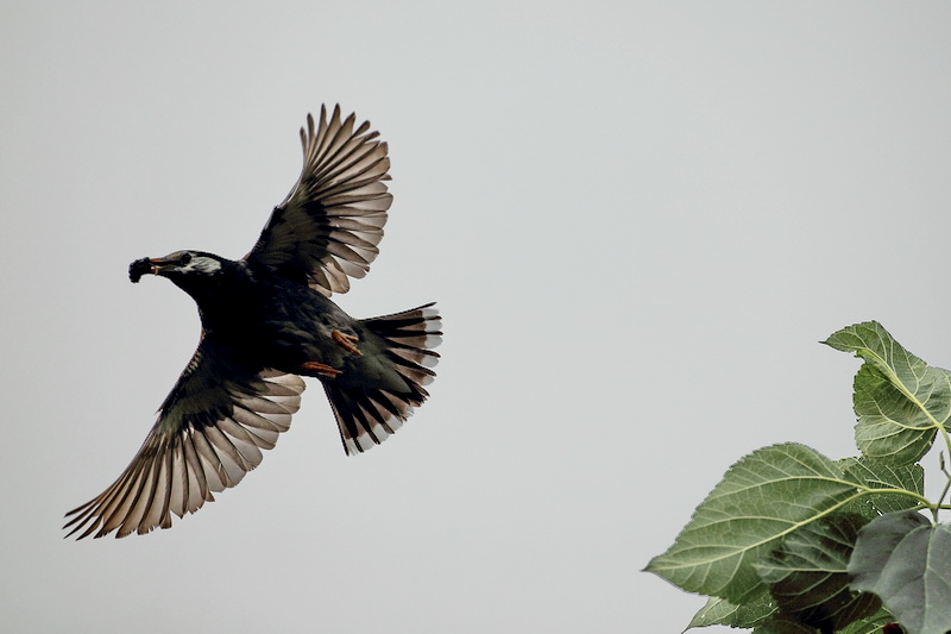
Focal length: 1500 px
the flying bird range from camera: 79.9cm.
3D dist the spot at column 384, row 336 to the flying bird at column 278, row 341: 8.9cm.
true distance the spot at column 187, row 268 to the spot at column 943, row 407: 42.6cm.
farther of the spot at column 842, row 515 and the spot at column 384, row 336: The spot at column 384, row 336.
the spot at column 943, row 407 observed depth: 49.1cm.
